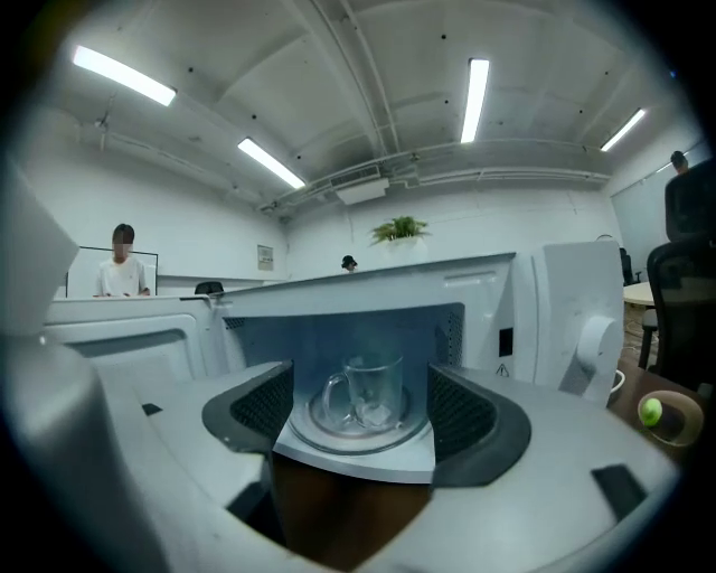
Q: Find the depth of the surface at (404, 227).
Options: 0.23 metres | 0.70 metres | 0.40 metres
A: 0.23 metres
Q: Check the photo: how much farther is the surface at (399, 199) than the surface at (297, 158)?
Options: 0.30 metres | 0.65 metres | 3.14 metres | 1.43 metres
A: 0.65 metres
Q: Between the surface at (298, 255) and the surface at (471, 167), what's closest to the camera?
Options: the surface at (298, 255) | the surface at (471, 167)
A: the surface at (471, 167)
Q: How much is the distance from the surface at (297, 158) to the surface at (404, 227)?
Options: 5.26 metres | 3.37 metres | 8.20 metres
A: 3.37 metres
